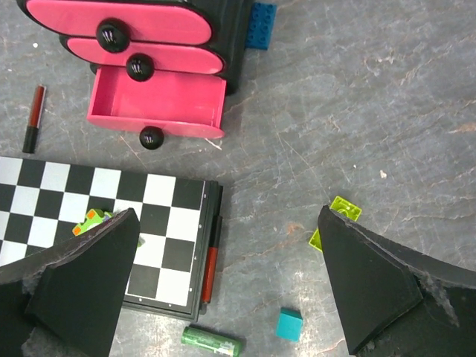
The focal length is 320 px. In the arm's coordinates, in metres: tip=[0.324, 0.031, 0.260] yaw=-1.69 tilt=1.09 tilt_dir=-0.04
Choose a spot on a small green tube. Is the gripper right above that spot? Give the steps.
Small green tube: pixel (201, 338)
Where the gripper would land: (261, 233)
Offset right in the image ≈ -0.070 m
Offset up in the image ≈ -0.119 m
Image right, in the arm's axes = (cos(yaw), sin(yaw)) = (cos(-1.69), sin(-1.69)) = (-0.119, -0.993)
Image up, in the arm's axes = (-sin(yaw), cos(yaw)) = (0.993, -0.119)
Move = offset right * image right + offset up * image up = -0.070 * (-0.119, -0.993) + (-0.119) * (0.993, -0.119) = (-0.110, 0.084) m
New position = tip + move = (0.324, 0.031) + (-0.110, 0.084) = (0.214, 0.115) m
Distance to move = sqrt((-0.110)^2 + 0.084^2) = 0.138 m
Lined up (within 0.02 m)? 0.138 >= 0.02, so no
